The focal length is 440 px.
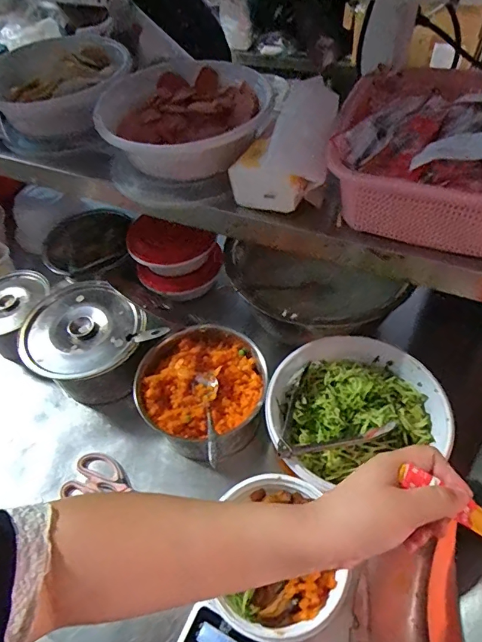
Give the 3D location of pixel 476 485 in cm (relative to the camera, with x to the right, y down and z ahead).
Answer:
(20.7, 14.4, 38.5)

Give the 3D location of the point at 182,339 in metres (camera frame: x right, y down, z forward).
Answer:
(-0.094, 0.029, 0.703)

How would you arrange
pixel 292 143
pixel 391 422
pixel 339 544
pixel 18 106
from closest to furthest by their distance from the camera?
1. pixel 339 544
2. pixel 292 143
3. pixel 391 422
4. pixel 18 106

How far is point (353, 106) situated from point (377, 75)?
0.101m

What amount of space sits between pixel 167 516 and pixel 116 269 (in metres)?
0.582

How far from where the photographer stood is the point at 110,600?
1.099 feet

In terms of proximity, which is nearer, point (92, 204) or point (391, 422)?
point (391, 422)

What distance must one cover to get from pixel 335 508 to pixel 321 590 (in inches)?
8.51

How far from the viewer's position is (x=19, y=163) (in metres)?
0.786

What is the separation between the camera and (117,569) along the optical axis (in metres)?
0.327

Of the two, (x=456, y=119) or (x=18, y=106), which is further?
(x=18, y=106)

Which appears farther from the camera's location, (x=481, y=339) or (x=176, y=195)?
(x=481, y=339)

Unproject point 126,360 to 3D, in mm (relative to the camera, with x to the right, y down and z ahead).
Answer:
(-180, 63, 689)

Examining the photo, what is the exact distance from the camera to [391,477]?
347mm

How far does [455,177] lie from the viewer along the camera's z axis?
0.440 meters

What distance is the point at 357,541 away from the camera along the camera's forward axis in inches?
12.75

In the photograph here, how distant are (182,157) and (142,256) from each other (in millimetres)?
256

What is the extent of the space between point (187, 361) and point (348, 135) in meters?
0.391

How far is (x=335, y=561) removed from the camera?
0.329 meters

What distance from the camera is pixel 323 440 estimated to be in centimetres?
58.0

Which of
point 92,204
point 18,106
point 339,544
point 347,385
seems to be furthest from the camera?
point 92,204

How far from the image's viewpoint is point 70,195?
2.974ft

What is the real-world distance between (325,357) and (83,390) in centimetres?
39.9
